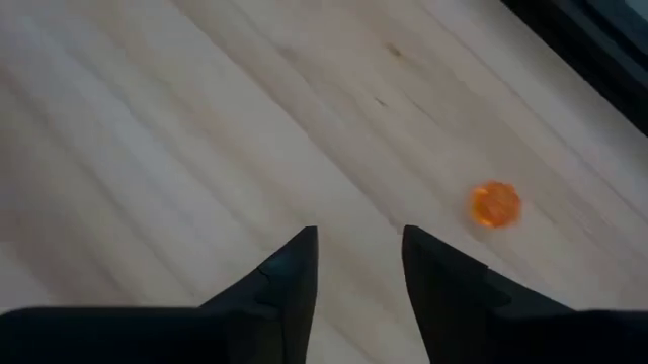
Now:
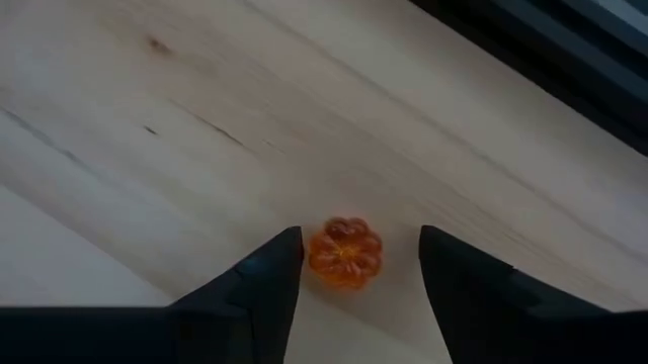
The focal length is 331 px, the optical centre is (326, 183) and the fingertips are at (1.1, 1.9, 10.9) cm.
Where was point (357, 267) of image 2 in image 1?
[500, 214]
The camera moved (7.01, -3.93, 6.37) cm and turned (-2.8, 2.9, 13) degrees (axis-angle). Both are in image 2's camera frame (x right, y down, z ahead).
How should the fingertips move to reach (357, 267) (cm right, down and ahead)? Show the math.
In image 1: (500, 214)
Lens distortion: small
Corrected for the turn = (500, 214) rotated by (2.8, -2.9, -13) degrees = (480, 160)
Disparity in x = 480 - 357 = 123 px
Pixels from centre = 480 - 326 = 154 px
Depth = (focal length * move right - pixels from centre * move ahead) / disparity = (331 * 7.01 - 154 * 6.37) / 123 = (2320.31 - 980.98) / 123 = 1339.33 / 123 = 10.9 cm
Right of the camera = (x - centre x) * depth / focal length = (357 - 326) * 10.9 / 331 = 1.0 cm
Down from the camera = (y - centre y) * depth / focal length = (267 - 183) * 10.9 / 331 = 2.8 cm
From the fingertips = (right, down, depth) - fingertips = (1.0, 2.8, 10.9) - (1.1, 1.9, 10.9) = (-0.1, 0.9, 0.0) cm
Would the fingertips close on that exact spot? yes
